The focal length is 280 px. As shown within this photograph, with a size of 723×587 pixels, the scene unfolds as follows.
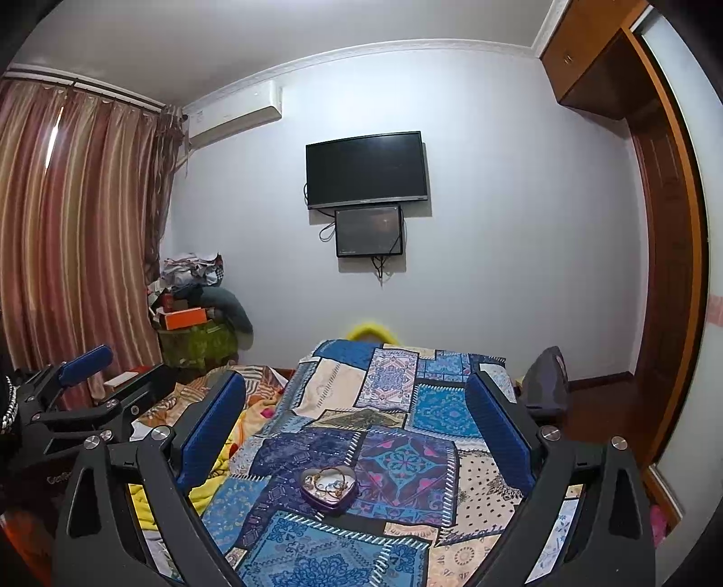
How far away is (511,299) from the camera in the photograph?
59.36 inches

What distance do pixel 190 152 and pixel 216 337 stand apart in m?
1.624

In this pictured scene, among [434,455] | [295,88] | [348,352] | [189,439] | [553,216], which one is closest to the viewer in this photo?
[189,439]

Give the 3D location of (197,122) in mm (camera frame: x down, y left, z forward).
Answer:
(-1449, 1266, 1687)

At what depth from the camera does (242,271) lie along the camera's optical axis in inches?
75.38

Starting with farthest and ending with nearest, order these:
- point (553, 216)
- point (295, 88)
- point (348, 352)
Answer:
point (295, 88) > point (553, 216) > point (348, 352)

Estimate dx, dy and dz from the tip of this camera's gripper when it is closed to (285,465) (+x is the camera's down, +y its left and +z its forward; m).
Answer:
(0.287, 0.131, 0.332)

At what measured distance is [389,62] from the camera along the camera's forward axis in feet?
4.640

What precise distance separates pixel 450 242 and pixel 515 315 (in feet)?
2.009

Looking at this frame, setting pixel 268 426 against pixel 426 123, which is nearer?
pixel 268 426

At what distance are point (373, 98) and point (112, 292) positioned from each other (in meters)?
2.203

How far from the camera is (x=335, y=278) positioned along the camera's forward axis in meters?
1.762

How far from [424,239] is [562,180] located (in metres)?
1.044

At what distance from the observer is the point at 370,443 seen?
0.521m

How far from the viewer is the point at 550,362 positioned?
1.357 metres

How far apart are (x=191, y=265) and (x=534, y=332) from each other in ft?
7.589

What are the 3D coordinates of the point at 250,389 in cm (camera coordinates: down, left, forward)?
(41.6, 46.8, 117.3)

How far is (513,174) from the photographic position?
1.378 m

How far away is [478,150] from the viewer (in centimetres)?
140.7

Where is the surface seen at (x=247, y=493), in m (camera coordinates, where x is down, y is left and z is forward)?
(0.358, 0.193, 0.396)

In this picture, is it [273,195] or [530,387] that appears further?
[273,195]

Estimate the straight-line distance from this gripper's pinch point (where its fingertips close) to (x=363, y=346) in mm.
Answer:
957

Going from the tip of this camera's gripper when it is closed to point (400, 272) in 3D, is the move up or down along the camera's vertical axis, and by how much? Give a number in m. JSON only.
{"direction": "up", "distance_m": 0.195}

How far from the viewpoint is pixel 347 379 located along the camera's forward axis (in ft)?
3.003

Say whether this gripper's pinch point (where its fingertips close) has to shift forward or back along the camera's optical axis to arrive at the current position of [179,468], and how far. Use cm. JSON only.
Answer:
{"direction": "back", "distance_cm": 6.3}

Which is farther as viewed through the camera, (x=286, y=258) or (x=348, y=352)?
(x=286, y=258)

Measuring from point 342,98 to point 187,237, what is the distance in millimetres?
1627
